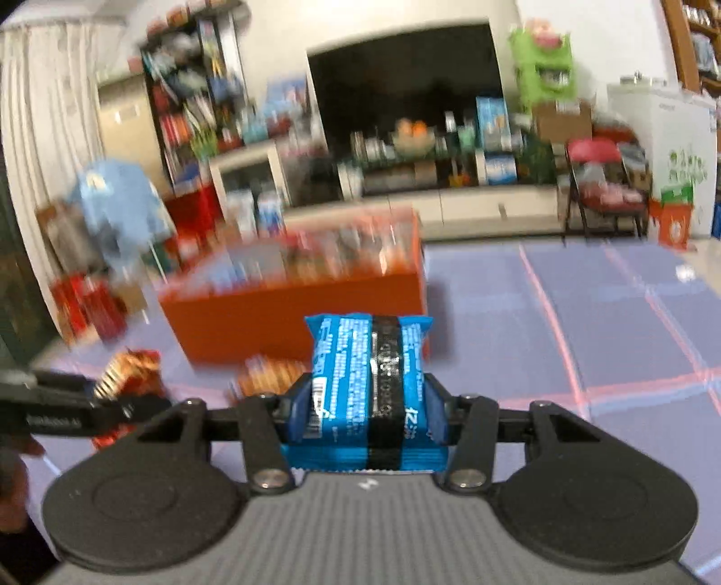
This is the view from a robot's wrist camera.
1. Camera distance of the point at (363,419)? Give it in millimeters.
Around 114 mm.
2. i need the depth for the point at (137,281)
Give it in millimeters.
Around 508 mm.
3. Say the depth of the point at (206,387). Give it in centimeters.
Around 33.7 cm.
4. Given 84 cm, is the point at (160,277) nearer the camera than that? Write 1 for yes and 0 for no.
0
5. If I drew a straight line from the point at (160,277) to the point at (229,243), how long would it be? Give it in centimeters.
Around 122.8 cm.
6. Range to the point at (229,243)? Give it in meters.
Around 0.465 m.
